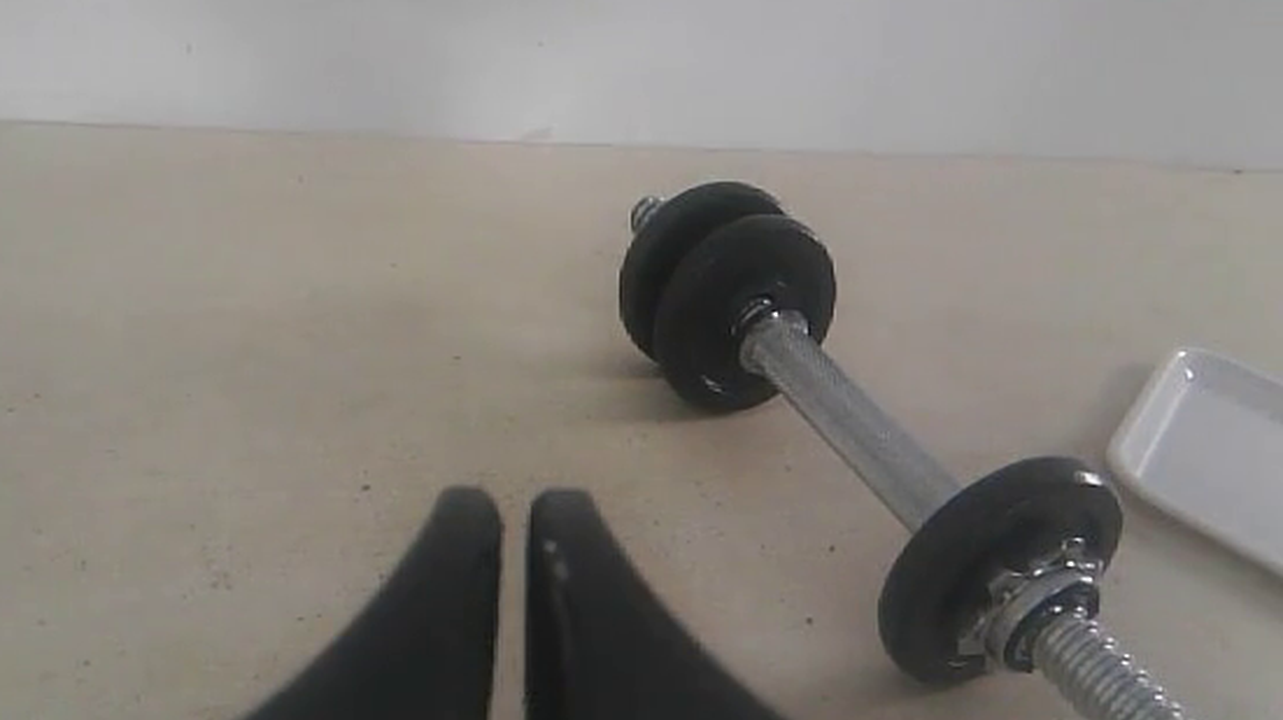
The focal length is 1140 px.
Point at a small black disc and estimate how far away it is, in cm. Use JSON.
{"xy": [1011, 518], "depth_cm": 36.1}
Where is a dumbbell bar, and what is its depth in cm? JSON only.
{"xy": [727, 280], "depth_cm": 47.8}
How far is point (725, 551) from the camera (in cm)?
43.9
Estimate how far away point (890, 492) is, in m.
0.406
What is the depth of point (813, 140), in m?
0.840
